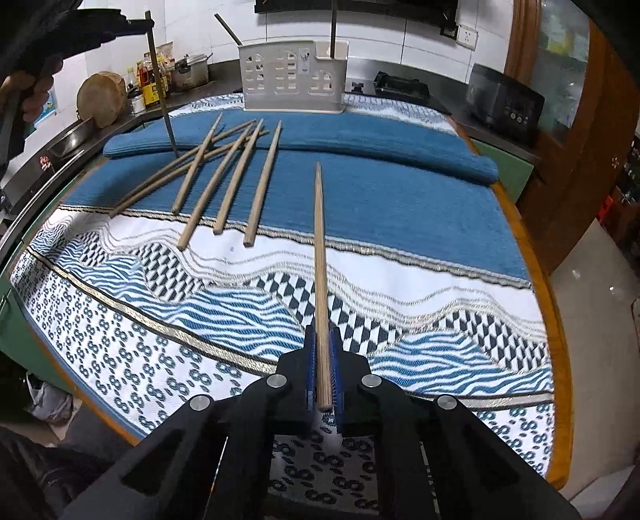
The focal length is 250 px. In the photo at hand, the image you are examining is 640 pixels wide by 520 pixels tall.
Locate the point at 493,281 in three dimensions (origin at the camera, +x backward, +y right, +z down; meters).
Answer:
(-0.160, 0.139, 0.008)

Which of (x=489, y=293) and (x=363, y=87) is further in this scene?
(x=363, y=87)

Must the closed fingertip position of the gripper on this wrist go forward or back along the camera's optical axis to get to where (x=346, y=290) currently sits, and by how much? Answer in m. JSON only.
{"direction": "forward", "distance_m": 0.026}

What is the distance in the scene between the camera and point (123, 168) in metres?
0.28

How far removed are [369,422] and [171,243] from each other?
0.632 feet

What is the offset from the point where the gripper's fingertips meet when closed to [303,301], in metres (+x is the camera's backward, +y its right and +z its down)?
(-0.019, -0.010, -0.019)

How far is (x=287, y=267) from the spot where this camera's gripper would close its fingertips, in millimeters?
58

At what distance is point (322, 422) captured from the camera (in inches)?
4.17

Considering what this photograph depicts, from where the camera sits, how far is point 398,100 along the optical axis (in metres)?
0.63

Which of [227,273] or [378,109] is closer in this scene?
[227,273]

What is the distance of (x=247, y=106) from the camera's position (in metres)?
0.38

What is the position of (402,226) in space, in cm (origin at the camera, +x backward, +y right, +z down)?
(-19.5, 6.9, -3.8)

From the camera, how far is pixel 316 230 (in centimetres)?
17.8

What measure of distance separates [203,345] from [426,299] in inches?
5.60

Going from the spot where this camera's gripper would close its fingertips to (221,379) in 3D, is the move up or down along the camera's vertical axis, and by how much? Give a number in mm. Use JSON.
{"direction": "down", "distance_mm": 21}

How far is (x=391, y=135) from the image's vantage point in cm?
30.9

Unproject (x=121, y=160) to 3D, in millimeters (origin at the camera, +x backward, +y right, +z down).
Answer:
(-310, -367, -207)

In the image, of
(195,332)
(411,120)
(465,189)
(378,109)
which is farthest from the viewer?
(378,109)

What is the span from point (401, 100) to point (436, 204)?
2.185 feet

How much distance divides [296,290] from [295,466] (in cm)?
10.3

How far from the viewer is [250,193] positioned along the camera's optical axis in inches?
8.61

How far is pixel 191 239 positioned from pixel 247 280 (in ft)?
0.23

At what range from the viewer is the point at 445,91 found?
823 millimetres

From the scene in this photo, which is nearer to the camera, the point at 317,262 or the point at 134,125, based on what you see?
the point at 317,262

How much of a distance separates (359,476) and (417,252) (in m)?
0.15

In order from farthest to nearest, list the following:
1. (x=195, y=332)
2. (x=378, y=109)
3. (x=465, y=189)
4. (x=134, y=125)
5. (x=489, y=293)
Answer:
(x=134, y=125), (x=378, y=109), (x=465, y=189), (x=489, y=293), (x=195, y=332)

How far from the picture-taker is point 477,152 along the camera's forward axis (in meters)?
0.33
